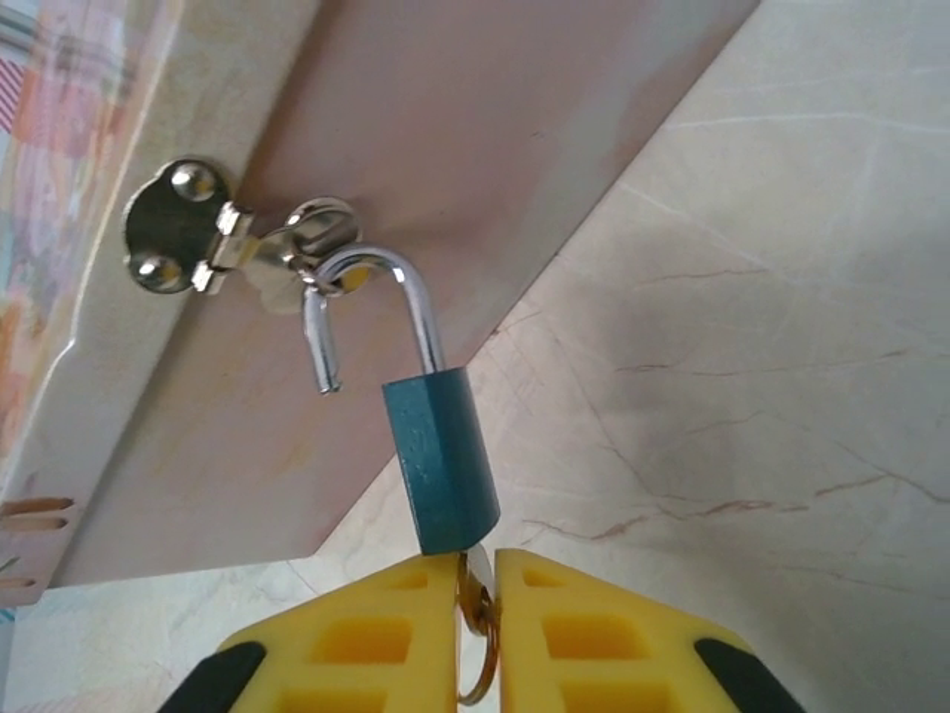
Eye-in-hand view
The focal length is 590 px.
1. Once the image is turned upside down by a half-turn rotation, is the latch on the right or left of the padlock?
Right.
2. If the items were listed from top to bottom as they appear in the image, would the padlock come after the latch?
Yes.
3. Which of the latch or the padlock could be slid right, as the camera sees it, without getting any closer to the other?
The padlock.
